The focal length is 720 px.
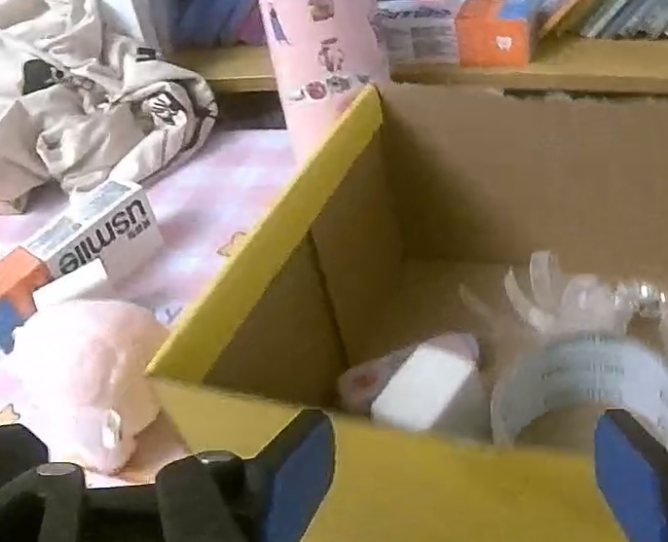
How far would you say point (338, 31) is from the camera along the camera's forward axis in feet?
1.574

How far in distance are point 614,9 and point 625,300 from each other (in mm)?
306

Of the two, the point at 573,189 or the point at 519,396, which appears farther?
the point at 573,189

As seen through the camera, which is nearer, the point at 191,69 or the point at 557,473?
the point at 557,473

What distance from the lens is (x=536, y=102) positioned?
0.350 m

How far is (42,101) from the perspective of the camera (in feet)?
1.913

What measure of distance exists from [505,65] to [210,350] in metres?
0.382

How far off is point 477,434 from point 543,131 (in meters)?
0.159

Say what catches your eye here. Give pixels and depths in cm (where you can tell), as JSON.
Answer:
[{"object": "tape roll", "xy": [587, 388], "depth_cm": 32.6}, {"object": "white block", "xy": [426, 388], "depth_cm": 30.0}, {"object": "clear beaded ornament", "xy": [602, 301]}]

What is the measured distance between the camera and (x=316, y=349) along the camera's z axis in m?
0.355

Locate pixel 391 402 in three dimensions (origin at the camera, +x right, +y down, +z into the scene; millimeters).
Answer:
(23, 55, 299)

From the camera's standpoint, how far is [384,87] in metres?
0.382

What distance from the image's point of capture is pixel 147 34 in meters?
0.628

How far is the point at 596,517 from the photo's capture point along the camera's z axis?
0.194 metres

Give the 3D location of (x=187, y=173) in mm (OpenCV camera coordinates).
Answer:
(-125, -81, 605)

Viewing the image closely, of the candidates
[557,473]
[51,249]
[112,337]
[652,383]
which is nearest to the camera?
[557,473]

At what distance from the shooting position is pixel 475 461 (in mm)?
198

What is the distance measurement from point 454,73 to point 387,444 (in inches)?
16.46
